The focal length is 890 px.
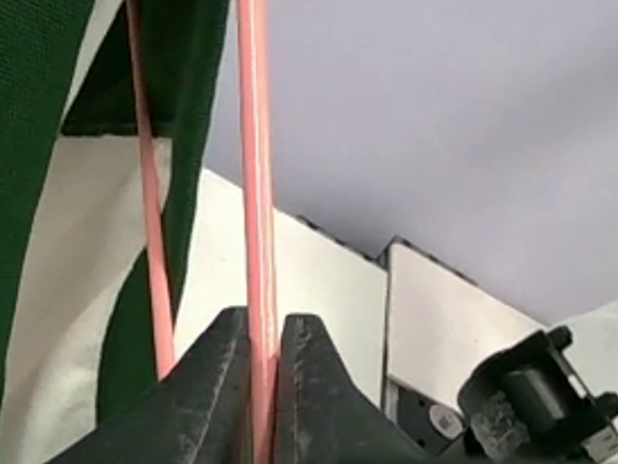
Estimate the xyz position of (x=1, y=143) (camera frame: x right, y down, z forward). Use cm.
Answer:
(-6.0, -1.7, 17.1)

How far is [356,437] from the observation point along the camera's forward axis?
0.296 feet

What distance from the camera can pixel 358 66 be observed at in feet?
2.412

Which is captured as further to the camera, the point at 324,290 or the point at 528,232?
the point at 528,232

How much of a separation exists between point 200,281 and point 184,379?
0.520 metres

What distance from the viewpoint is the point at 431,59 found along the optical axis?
72.6cm

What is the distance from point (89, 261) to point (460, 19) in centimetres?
54.4

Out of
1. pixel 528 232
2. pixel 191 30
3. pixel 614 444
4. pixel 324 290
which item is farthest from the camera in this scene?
pixel 528 232

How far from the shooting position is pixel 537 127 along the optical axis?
74.9 cm

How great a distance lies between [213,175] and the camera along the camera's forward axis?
2.426 ft

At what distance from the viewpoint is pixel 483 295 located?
32.71 inches

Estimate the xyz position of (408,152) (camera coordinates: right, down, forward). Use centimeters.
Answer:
(8.6, -6.9, 77.3)

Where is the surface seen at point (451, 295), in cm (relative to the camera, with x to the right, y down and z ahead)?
(12.8, 5.7, 79.7)

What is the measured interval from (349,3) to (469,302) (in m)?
0.290

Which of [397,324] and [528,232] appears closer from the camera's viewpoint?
[397,324]

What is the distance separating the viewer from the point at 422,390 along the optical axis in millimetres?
669

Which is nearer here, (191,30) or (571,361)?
(191,30)

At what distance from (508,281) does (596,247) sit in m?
0.086

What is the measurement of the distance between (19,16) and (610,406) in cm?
39.9

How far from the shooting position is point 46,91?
0.171 meters

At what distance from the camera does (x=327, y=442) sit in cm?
8.9

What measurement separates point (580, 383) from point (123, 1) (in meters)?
0.371

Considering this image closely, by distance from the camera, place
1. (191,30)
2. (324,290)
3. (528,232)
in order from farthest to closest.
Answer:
(528,232)
(324,290)
(191,30)
